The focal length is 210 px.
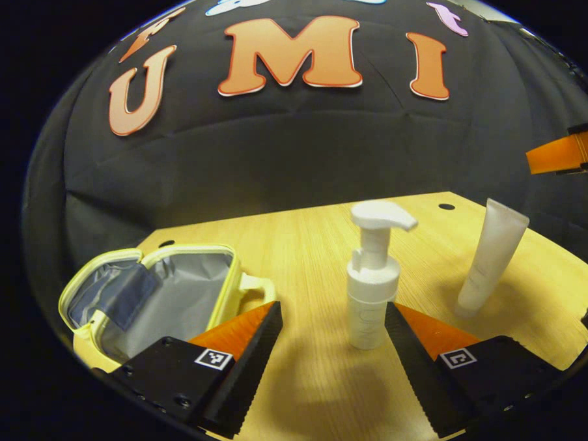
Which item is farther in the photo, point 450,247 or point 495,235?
point 450,247

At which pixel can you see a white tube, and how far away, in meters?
(490, 257), 0.141 meters

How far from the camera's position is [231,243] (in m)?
0.513

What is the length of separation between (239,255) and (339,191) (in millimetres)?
369

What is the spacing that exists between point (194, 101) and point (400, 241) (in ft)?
2.128

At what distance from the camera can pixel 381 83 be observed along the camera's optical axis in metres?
0.429

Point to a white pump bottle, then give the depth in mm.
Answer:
[371,283], 136 mm

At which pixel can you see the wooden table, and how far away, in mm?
(307, 251), 439 mm

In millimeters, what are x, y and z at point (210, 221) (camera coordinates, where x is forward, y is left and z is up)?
(674, 289, -2)

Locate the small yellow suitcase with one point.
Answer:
(157, 296)

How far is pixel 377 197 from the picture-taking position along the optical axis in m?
0.644

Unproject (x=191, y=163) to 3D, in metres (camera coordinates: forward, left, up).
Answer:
(0.561, 0.320, 0.192)

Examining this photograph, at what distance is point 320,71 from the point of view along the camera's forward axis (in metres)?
0.409

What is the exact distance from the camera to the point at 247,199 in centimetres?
64.0

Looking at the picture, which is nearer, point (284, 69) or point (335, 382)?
point (335, 382)

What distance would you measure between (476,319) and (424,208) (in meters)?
0.438

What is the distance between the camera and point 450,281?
257 millimetres

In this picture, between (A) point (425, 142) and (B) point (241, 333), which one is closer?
(B) point (241, 333)

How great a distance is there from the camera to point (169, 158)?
0.543 meters

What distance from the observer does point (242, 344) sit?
0.290 feet

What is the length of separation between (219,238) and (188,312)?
0.294m
